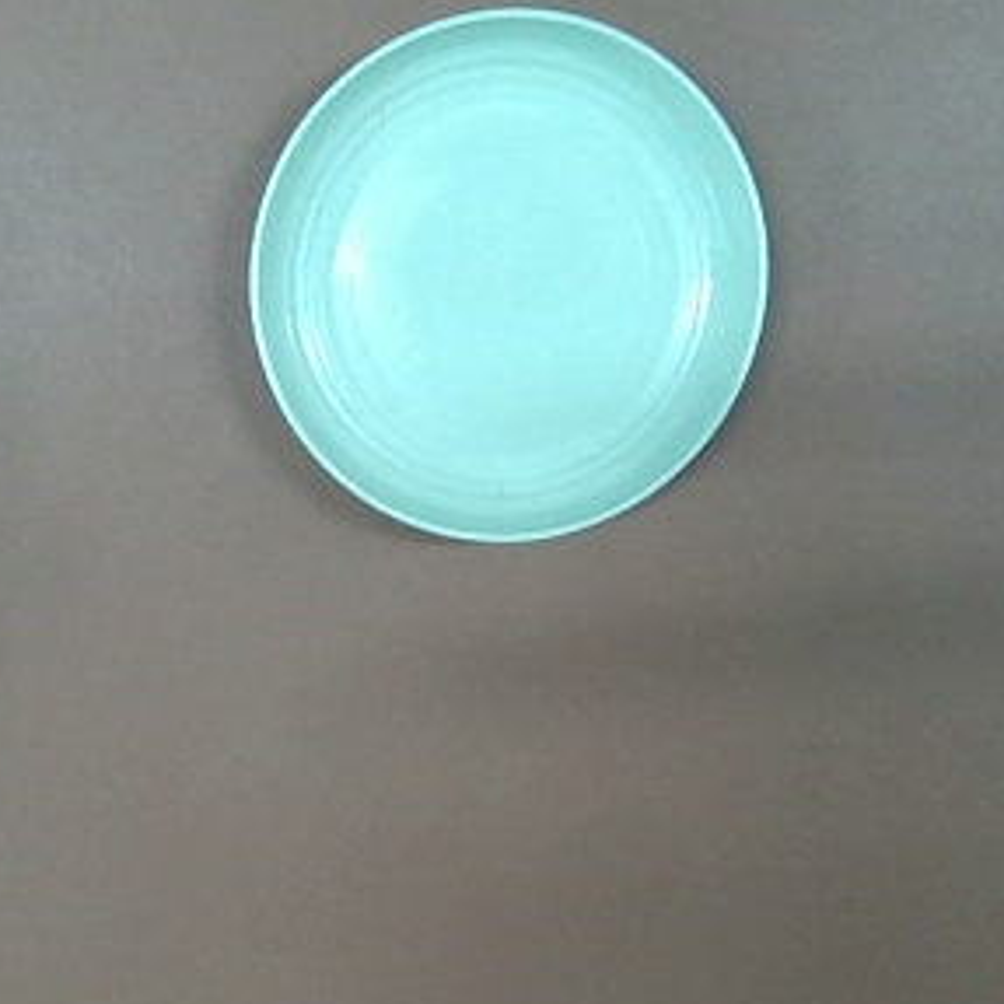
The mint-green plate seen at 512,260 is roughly 20 cm across.
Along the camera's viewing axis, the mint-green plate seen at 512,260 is 54 cm out.
